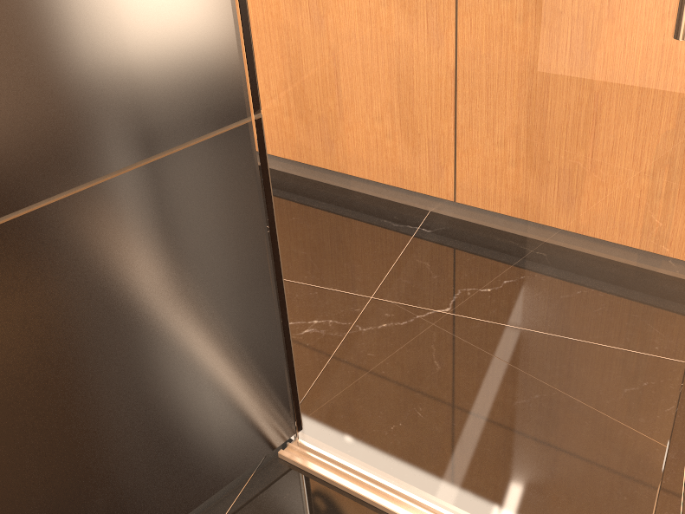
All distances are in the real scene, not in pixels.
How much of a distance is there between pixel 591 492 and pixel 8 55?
1280 millimetres

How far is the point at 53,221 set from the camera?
51.4 inches

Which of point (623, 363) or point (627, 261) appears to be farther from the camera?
point (623, 363)

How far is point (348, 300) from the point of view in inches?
63.7

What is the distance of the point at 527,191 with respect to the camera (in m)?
1.23

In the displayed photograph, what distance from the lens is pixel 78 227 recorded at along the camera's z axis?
1345mm

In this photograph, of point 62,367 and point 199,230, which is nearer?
point 62,367

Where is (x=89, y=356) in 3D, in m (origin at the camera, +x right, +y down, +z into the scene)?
(-0.48, 0.19, 1.46)

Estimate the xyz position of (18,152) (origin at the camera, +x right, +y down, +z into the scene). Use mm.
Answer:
(-513, -166, 1221)

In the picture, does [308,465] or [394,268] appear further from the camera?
[308,465]

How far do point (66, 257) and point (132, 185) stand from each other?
0.56ft

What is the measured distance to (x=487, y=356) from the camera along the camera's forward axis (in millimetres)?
1463

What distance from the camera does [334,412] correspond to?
1.85m

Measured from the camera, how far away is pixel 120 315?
4.85 ft

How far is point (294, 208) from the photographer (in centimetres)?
158

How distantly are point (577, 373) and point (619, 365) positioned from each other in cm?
8

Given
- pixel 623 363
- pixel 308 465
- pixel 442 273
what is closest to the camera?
pixel 623 363

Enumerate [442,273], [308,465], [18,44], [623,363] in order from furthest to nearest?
[308,465], [442,273], [623,363], [18,44]

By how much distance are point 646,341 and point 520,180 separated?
1.08 ft

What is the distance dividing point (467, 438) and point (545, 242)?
1.78ft

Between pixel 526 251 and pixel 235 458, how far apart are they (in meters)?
0.95

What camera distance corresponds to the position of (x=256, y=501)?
1906 mm

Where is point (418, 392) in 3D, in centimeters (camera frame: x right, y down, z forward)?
(16, 29, 163)
